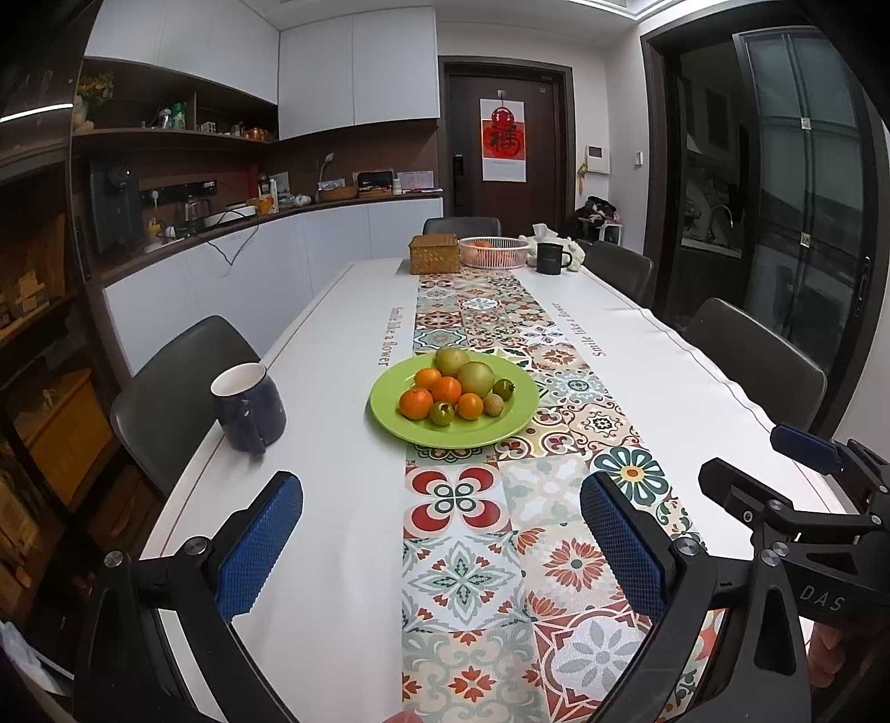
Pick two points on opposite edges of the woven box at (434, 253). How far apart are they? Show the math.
Actual size ~ 15.4 cm
Edge pixels: (410, 255), (459, 252)
Size in pixels = sqrt((459 - 410)**2 + (255 - 252)**2) = 49 px
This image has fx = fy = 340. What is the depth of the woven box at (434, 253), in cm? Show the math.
Distance = focal length * actual size / size in pixels = 340 * 15.4 / 49 = 106.9 cm
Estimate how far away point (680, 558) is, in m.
0.060
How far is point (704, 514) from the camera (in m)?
0.264
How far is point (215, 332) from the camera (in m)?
0.552
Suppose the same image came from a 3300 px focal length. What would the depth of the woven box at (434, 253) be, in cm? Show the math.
Distance = focal length * actual size / size in pixels = 3300 * 15.4 / 49 = 1037.1 cm
